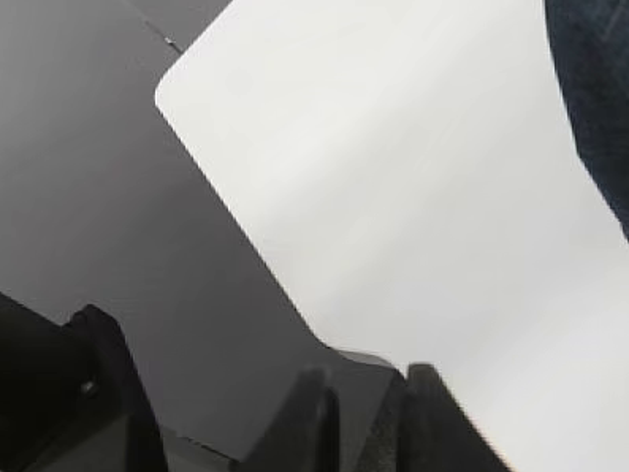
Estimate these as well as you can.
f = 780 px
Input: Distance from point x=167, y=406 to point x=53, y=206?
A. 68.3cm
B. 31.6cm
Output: B
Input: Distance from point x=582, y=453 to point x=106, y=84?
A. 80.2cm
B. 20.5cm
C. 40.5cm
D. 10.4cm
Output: A
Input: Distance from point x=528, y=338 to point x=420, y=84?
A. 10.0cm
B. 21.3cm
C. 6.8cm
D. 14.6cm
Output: B
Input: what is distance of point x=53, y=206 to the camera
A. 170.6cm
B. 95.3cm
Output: B
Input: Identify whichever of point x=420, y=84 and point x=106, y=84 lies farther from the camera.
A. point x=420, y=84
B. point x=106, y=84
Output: B
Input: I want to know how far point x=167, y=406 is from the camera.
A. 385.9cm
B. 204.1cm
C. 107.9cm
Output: C
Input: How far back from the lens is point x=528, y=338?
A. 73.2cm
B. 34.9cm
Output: B
